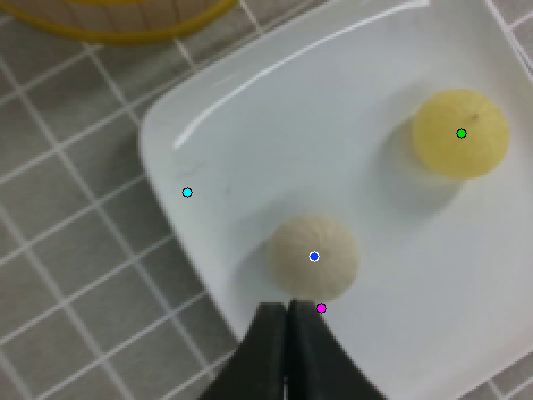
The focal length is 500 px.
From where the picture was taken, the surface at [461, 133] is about 11.2 inches away.
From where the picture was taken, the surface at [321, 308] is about 12.2 inches away.
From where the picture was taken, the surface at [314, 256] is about 10.9 inches away.
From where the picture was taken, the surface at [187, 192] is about 11.8 inches away.
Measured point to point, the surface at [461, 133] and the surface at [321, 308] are 5.2 inches apart.
